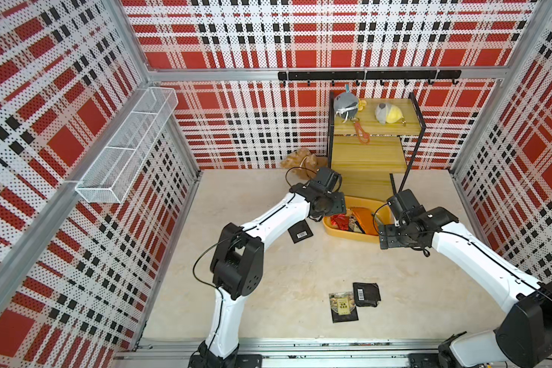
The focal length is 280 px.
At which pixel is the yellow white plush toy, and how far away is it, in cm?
(385, 113), 86.6 cm
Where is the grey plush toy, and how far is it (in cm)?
(345, 103), 87.0 cm
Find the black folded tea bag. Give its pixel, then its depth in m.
(366, 294), 0.885 m
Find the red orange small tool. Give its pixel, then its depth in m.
(363, 137), 0.862 m
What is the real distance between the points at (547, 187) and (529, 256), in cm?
22.4
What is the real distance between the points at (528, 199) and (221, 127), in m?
1.115
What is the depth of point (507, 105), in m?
0.960
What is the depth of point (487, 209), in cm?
106.8
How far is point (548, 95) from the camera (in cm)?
79.0
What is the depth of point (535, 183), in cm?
84.2
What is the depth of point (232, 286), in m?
0.543
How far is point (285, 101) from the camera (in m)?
1.028
